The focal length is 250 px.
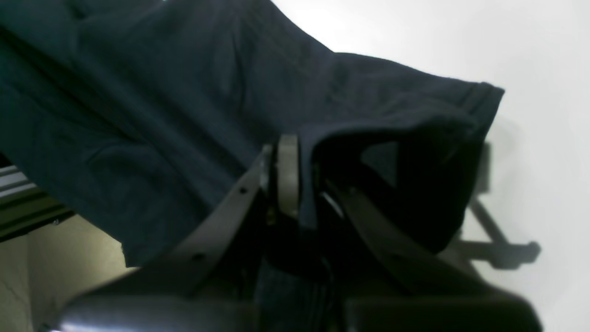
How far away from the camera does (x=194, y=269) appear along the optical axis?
0.053 m

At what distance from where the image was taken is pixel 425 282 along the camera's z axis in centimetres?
5.0

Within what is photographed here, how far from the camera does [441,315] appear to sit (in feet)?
0.121

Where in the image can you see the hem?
(486, 92)

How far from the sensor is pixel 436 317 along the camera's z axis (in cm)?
3.7

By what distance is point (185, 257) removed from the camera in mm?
57

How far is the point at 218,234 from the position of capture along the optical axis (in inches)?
2.54
